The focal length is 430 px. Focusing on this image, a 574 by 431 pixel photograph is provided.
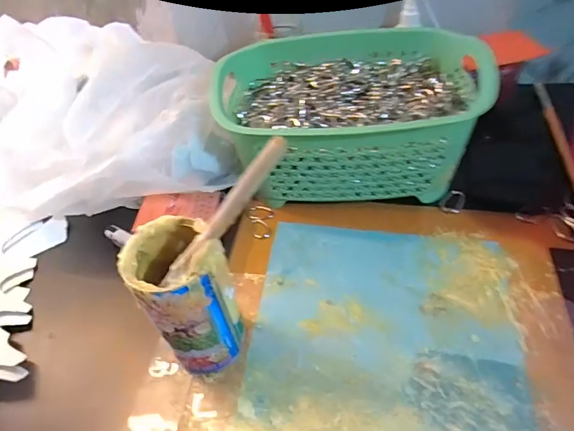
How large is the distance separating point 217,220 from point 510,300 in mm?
271

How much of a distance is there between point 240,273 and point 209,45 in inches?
15.33

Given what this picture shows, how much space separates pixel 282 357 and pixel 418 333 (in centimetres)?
11.7

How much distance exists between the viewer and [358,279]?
15.76 inches

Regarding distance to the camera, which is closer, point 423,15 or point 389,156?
point 389,156

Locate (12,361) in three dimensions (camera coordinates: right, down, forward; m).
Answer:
(-0.238, 0.127, 0.370)

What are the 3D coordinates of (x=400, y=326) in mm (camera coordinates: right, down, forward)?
(97, 95, 366)

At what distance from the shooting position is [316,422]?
12.59 inches

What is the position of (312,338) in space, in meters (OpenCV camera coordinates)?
(0.022, 0.106, 0.368)

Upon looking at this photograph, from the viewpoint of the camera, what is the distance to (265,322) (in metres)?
0.385

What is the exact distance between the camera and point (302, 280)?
41.1cm

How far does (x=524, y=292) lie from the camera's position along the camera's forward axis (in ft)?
1.241

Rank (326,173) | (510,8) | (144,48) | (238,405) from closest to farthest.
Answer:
(238,405), (326,173), (144,48), (510,8)

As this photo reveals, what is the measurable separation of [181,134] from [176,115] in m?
0.019

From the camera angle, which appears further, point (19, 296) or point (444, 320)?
point (19, 296)

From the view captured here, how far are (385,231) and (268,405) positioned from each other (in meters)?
0.208

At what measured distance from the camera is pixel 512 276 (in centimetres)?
39.0

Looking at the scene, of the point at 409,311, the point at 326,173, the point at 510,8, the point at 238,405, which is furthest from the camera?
the point at 510,8

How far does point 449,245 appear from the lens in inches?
16.54

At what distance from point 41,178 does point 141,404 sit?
0.236 m

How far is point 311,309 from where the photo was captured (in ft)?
1.274

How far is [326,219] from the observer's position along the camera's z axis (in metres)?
0.468

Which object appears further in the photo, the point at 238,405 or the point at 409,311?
the point at 409,311
